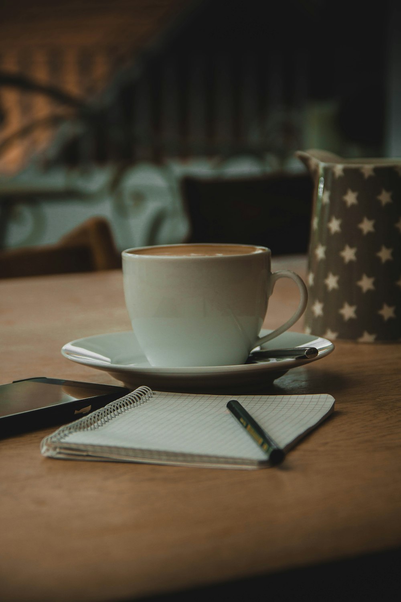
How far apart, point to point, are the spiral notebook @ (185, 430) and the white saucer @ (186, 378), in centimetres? 6.4 centimetres
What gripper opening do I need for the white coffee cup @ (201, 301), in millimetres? 72 millimetres
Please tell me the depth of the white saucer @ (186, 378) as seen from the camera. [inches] 22.0 inches
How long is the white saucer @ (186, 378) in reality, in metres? 0.156 metres
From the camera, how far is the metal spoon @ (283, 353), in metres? 0.604 metres
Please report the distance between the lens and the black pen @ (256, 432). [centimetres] 48.5 centimetres
